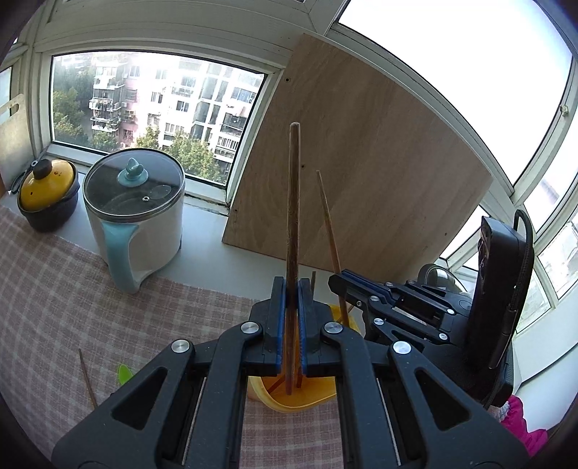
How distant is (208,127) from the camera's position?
42.2 cm

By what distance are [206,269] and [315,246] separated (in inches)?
8.90

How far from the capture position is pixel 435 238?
1.576 feet

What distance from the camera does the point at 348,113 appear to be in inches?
12.21

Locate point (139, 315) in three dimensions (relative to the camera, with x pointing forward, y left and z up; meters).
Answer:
(0.270, 0.234, -0.138)

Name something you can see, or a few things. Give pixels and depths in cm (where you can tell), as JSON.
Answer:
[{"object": "paler chopstick", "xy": [327, 220]}, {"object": "dark brown chopstick", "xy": [293, 202]}, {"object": "plaid cloth", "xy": [54, 289]}, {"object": "yellow-lidded pot", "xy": [47, 191]}, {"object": "yellow holder", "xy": [303, 399]}, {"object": "white-and-teal electric pot", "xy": [136, 220], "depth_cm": 22.8}]

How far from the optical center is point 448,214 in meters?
0.439

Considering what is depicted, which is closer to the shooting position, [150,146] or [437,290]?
[437,290]

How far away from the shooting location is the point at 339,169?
0.368m

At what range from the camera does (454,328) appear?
11.3cm

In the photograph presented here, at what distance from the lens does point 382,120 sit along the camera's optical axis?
31.6 centimetres

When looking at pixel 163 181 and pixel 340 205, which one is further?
pixel 340 205

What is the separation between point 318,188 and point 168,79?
382 millimetres

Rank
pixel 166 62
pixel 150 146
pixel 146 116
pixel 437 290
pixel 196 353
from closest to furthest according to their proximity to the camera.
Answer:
1. pixel 196 353
2. pixel 437 290
3. pixel 166 62
4. pixel 146 116
5. pixel 150 146

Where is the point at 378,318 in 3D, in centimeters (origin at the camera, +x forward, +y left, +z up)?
(13.3, -6.0, -6.1)

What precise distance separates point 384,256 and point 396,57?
17.86 inches

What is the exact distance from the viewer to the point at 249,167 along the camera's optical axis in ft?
1.173

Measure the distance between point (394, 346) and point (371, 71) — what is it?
0.362 m
